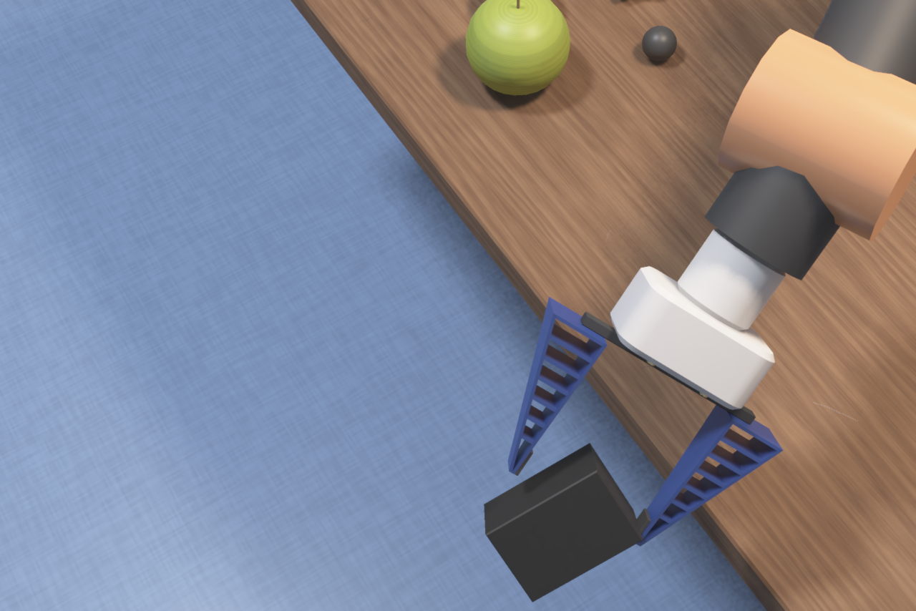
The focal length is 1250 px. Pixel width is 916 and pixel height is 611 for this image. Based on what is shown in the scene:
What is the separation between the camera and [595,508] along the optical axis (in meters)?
0.68

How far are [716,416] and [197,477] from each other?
0.96 meters

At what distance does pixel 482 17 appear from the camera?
93.7 cm

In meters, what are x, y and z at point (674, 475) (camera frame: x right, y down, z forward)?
(0.122, 0.096, 0.704)

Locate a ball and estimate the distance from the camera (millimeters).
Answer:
(659, 43), 975 millimeters

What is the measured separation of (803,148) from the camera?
616 millimetres

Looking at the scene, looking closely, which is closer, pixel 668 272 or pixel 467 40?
pixel 668 272

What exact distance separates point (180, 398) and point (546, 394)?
0.98m

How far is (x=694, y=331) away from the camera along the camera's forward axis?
646 millimetres

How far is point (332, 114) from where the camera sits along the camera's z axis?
6.004 feet

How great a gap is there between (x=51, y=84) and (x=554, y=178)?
1.19m

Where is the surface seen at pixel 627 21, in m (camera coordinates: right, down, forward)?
(0.139, -0.233, 1.021)

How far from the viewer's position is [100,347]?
1631 millimetres

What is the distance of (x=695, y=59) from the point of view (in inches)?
39.25

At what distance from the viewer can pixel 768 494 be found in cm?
79.9

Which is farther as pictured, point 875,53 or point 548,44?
point 548,44

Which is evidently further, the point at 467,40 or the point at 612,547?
the point at 467,40

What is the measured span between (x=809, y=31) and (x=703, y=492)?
1.561ft
